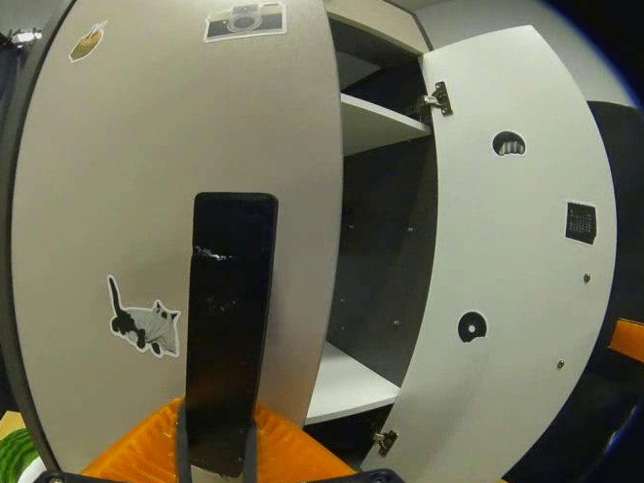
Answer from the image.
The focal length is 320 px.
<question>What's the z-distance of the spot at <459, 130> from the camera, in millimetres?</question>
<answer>282</answer>
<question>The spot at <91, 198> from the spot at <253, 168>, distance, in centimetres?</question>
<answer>7.6</answer>
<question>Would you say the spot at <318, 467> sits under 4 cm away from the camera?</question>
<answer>No.</answer>
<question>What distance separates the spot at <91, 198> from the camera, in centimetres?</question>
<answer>11.0</answer>
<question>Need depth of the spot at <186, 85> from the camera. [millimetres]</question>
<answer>122</answer>
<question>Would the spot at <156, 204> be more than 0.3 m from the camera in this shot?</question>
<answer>No.</answer>
